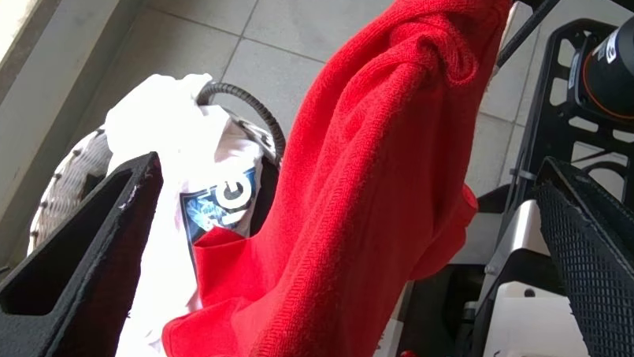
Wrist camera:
camera-to-spot at [179, 221] distance	25 inches
camera range to the spot at [565, 329]	15 inches
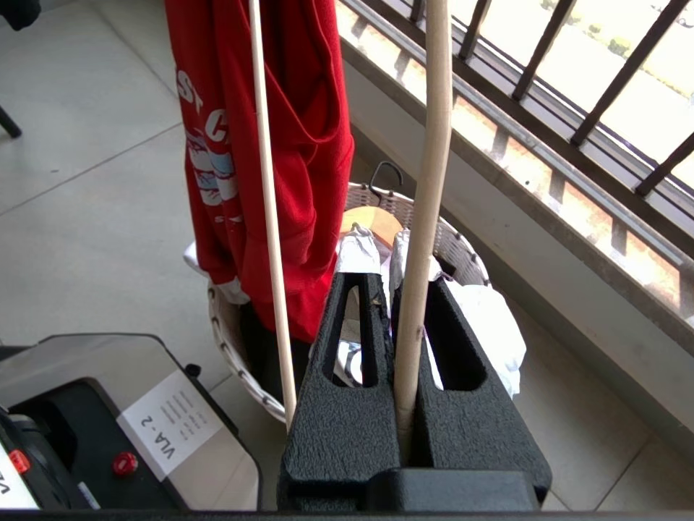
camera-to-spot at [494, 200] distance	36 inches
camera range to the spot at [400, 134]	40 inches
